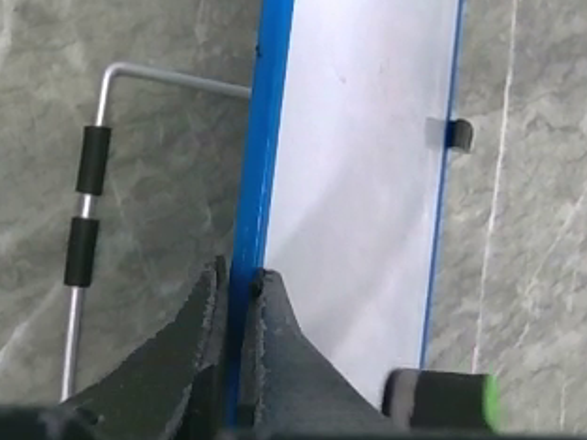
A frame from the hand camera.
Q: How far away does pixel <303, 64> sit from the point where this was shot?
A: 0.157 m
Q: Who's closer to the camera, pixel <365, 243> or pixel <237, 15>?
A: pixel <365, 243>
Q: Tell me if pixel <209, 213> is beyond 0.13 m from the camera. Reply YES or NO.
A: YES
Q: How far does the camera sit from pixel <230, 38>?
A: 0.310 m
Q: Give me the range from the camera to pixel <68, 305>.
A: 0.281 m
